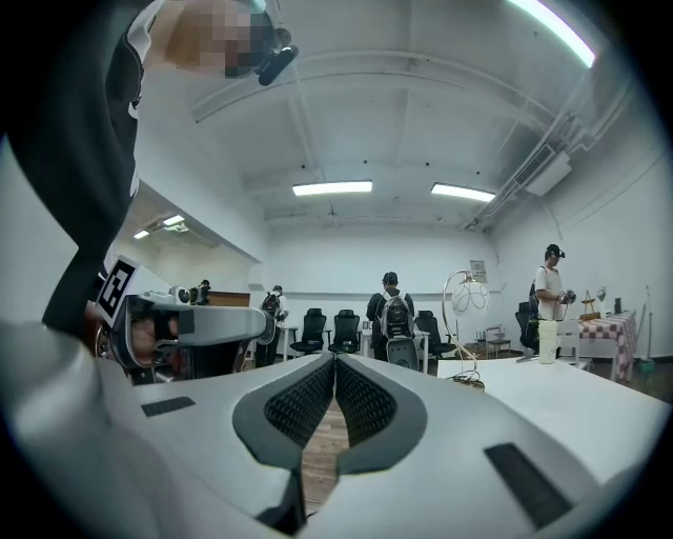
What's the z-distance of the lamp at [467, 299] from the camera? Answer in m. 0.39 m.
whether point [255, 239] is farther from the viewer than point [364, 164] Yes.
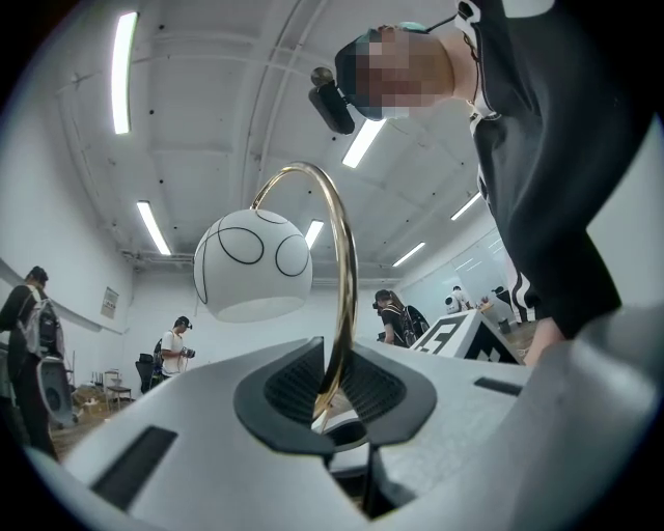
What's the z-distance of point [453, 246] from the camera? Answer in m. 4.14 m.
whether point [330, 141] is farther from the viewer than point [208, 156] Yes.
